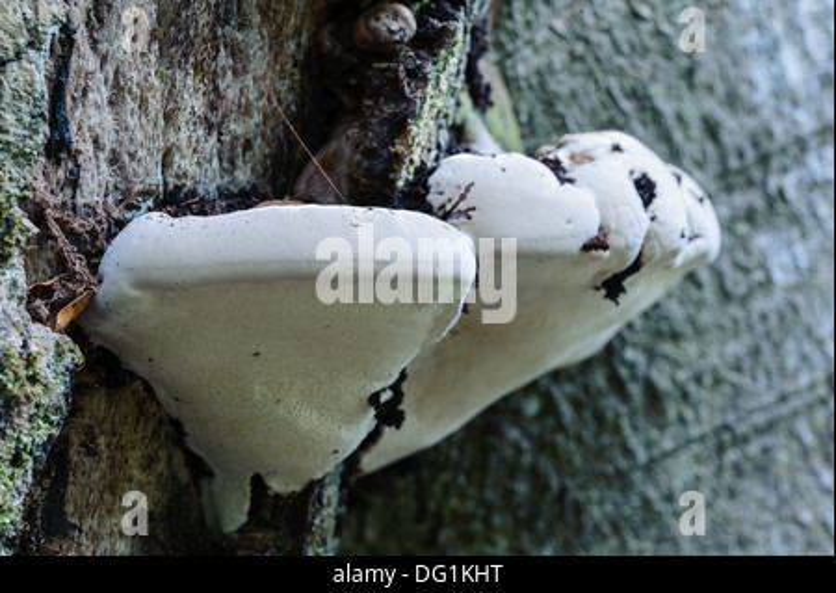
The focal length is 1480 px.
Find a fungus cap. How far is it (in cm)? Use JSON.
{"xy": [270, 333], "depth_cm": 45.8}
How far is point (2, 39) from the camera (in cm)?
42.5
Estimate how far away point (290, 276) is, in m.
0.43
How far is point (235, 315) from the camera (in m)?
0.45
